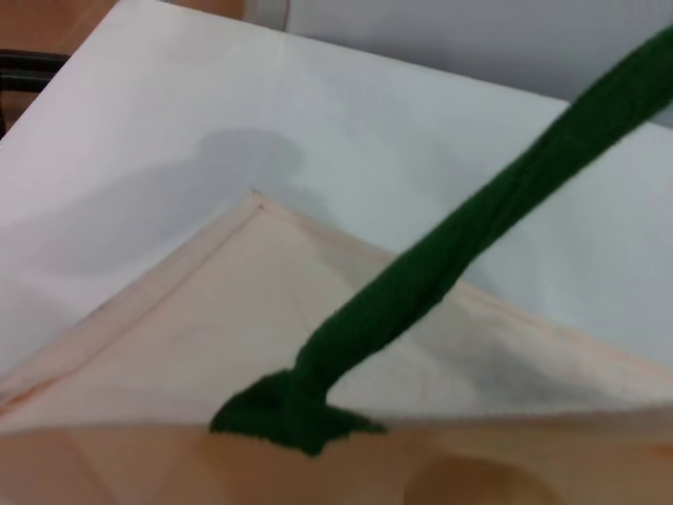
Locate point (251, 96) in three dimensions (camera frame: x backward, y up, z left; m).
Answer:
(-0.442, 0.109, 0.063)

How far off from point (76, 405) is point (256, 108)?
0.236 m

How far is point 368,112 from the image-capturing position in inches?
17.40

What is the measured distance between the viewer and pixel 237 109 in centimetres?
43.2

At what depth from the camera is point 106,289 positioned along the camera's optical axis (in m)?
0.328

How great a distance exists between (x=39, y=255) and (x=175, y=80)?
0.167 m

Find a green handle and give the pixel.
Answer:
[421, 305]

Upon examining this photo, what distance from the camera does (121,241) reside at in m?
0.350

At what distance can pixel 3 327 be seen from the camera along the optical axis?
305 millimetres

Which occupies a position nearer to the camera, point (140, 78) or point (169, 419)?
point (169, 419)

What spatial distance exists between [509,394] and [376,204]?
0.141 m

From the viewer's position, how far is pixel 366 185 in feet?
1.303

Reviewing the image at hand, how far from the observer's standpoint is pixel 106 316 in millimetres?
302

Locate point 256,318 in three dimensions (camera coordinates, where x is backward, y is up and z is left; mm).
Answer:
(-313, -32, 43)

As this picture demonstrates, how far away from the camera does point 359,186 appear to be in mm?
396

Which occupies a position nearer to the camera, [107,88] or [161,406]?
[161,406]

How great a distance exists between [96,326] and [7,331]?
0.045 meters
